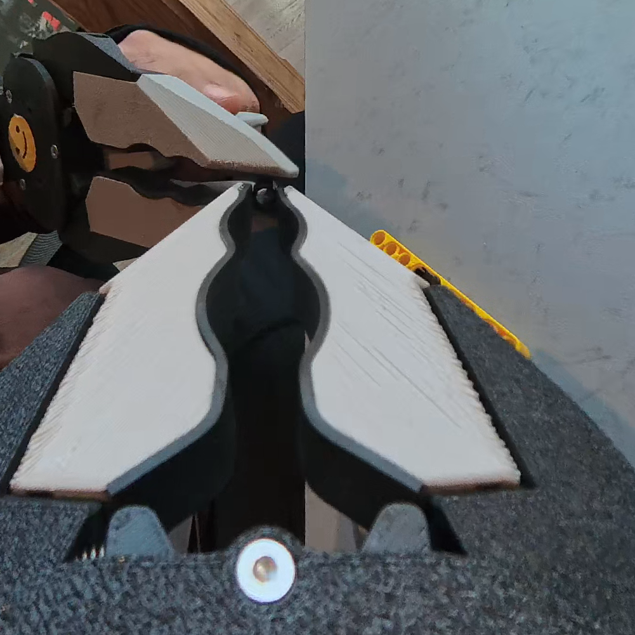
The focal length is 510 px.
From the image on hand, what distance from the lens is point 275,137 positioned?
314mm

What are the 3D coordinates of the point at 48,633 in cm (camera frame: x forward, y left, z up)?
(5.0, 2.5, -2.8)

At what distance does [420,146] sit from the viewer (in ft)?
0.682

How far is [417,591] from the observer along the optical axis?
0.056 m

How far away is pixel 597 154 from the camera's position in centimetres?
16.1

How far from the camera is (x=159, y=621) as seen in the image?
0.169 ft

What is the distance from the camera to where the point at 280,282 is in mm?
380

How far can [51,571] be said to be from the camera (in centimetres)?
5.3

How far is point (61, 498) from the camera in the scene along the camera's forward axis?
2.51 inches

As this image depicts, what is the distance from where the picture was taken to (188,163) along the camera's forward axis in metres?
0.188
